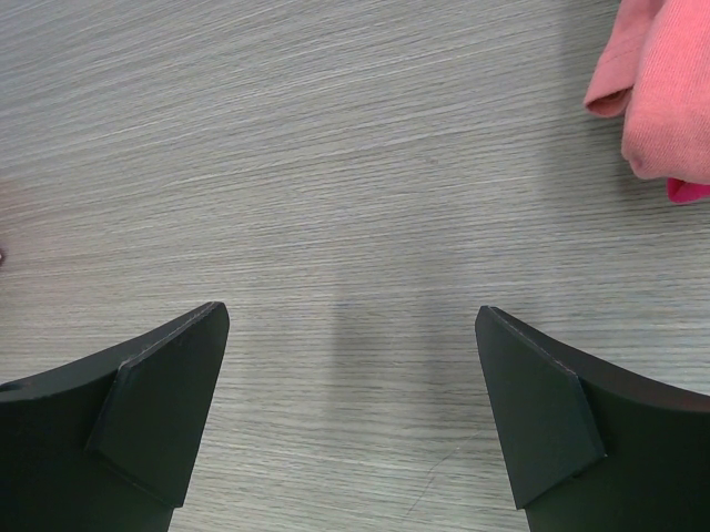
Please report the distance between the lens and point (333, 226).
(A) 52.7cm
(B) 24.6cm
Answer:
(B)
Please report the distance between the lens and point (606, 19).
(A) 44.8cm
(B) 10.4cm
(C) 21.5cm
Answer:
(C)
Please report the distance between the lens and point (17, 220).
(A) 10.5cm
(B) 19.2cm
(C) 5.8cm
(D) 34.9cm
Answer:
(D)
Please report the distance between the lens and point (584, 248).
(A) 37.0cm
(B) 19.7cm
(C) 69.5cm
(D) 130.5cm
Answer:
(B)
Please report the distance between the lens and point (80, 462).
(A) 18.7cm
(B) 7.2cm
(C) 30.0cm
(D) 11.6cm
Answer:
(B)
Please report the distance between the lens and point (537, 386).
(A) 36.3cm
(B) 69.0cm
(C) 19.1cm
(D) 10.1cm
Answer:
(D)
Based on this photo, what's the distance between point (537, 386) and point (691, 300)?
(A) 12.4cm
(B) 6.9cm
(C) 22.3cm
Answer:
(A)
